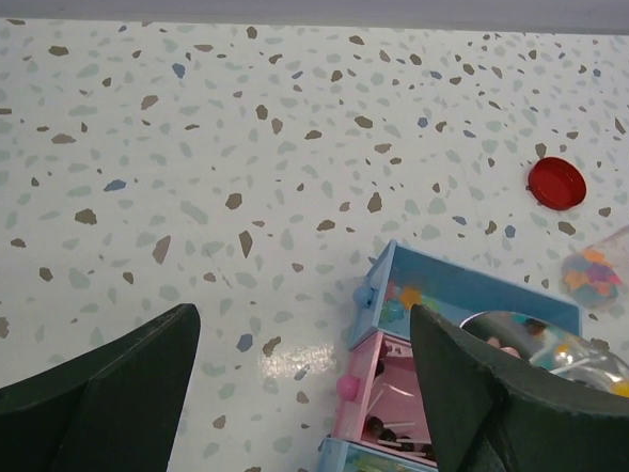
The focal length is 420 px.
round red lid (x, y) ... (557, 182)
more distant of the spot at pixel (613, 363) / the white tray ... not in this picture
Euclidean the spot at pixel (396, 179)–the spot at pixel (419, 183) ... 25 mm
